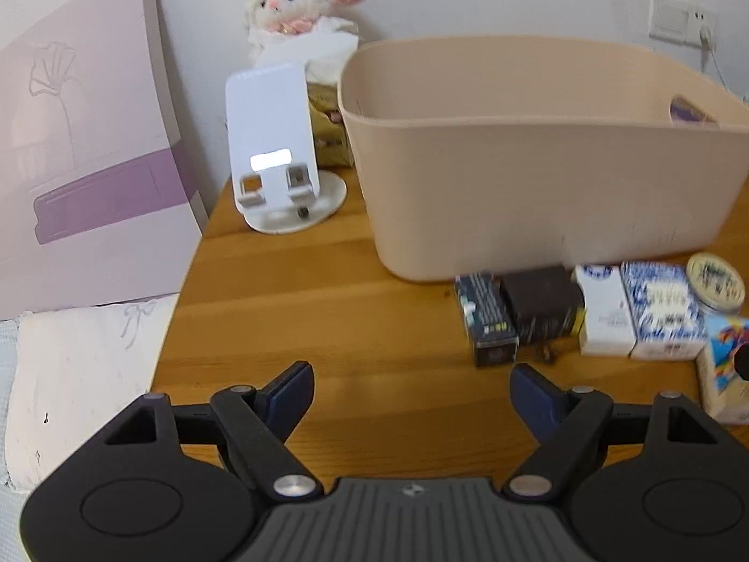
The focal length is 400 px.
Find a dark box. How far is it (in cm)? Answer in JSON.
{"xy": [492, 335], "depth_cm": 20.4}
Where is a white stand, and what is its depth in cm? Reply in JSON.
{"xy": [282, 221], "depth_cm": 32.7}
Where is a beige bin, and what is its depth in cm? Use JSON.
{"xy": [500, 153], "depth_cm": 18.1}
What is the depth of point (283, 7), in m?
0.376
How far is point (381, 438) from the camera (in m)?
0.192
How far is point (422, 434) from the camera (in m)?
0.192
